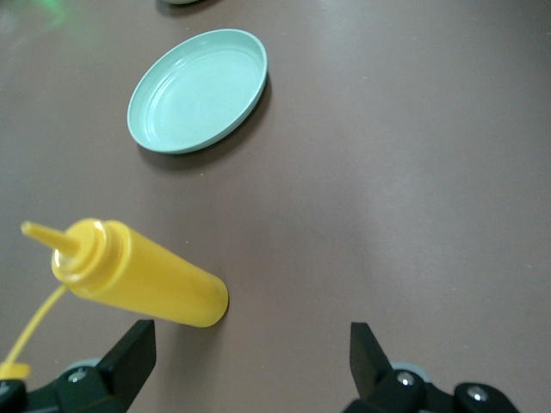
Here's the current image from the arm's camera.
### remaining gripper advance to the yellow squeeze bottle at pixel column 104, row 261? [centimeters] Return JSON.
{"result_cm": 2.0}

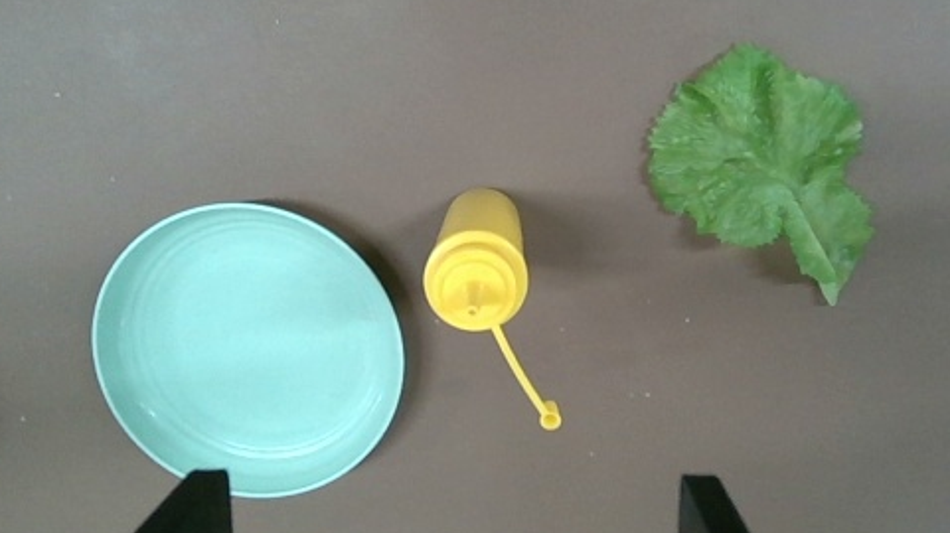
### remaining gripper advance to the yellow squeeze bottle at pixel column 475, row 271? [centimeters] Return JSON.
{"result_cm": 17.5}

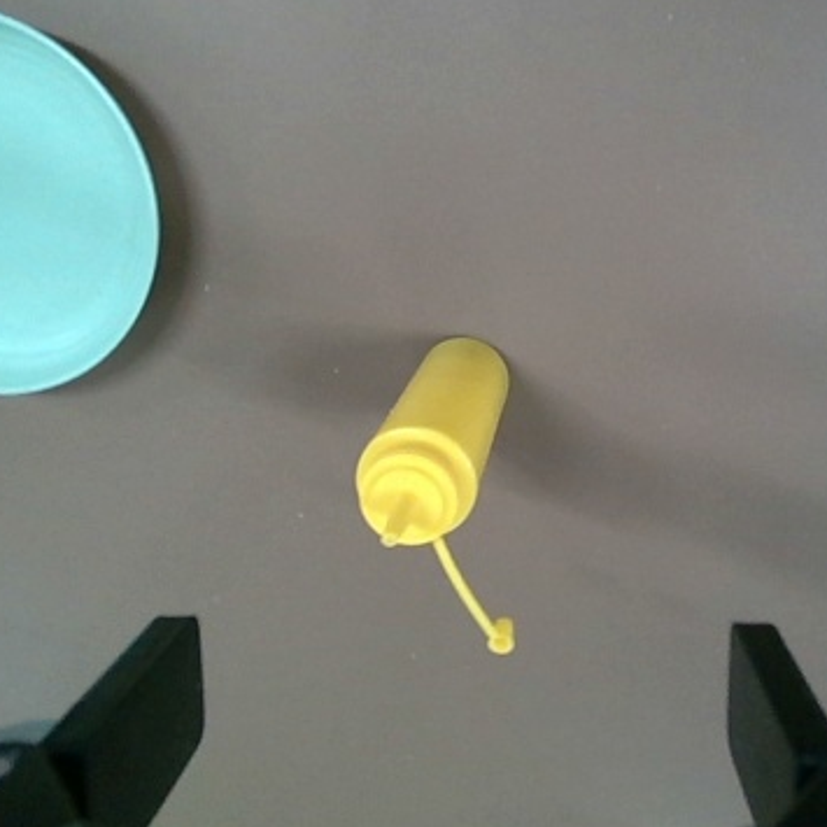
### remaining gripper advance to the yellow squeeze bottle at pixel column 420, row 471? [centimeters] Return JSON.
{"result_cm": 17.2}

